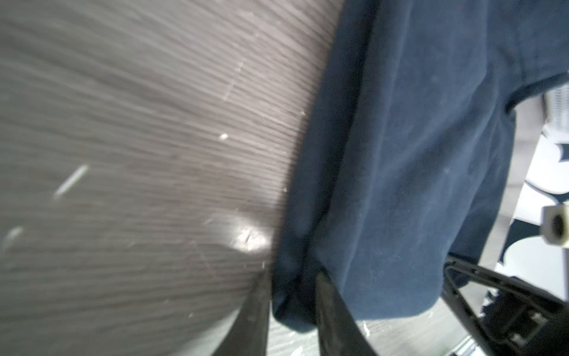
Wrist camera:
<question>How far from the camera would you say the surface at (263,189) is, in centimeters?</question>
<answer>8.6 centimeters</answer>
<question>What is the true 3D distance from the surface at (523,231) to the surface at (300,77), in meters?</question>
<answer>0.739 meters</answer>
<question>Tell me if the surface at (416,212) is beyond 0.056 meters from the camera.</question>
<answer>Yes</answer>
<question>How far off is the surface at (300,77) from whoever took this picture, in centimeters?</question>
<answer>8.2 centimeters</answer>
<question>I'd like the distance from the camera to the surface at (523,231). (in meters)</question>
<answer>0.500 meters</answer>
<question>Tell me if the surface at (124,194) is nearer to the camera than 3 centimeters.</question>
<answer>No</answer>
